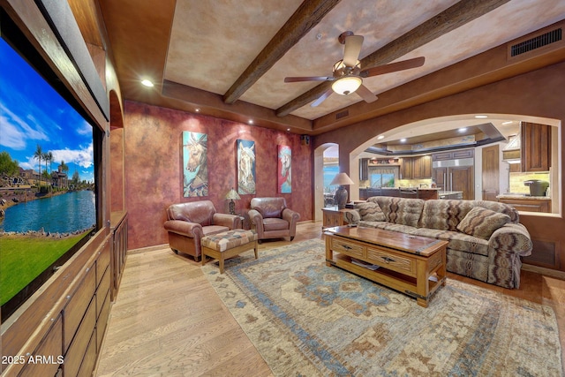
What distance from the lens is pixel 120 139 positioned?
3391 millimetres

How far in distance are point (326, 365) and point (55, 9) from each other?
2.45 m

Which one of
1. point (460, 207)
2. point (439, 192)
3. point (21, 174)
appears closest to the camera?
point (21, 174)

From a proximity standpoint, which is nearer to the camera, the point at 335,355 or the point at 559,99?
the point at 335,355

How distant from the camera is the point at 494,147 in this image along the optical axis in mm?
7039

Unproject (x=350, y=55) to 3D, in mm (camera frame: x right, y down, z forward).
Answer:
(752, -1465, 2281)

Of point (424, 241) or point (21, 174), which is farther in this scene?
point (424, 241)

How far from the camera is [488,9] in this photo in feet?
6.59

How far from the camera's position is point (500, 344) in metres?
1.59

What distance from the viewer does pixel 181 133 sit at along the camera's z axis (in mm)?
4215

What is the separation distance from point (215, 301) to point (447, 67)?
15.3 ft

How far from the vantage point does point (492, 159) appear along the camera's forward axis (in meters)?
7.15

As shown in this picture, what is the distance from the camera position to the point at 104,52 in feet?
6.38

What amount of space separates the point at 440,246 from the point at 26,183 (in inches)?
124

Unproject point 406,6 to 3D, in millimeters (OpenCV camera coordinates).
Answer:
(1283, -1881, 2146)

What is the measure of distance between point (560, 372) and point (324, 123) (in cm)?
513

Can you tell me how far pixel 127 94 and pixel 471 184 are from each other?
10.5 m

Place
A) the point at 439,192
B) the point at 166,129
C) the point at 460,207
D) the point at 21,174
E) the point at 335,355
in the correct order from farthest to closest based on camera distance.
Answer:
the point at 439,192
the point at 166,129
the point at 460,207
the point at 335,355
the point at 21,174

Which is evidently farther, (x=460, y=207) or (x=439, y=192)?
(x=439, y=192)

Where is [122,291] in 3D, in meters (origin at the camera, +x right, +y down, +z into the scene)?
(-1.87, 1.21, 2.43)

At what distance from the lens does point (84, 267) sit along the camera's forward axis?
1158mm

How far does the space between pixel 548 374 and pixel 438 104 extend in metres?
3.85

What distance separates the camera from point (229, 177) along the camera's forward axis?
4875mm
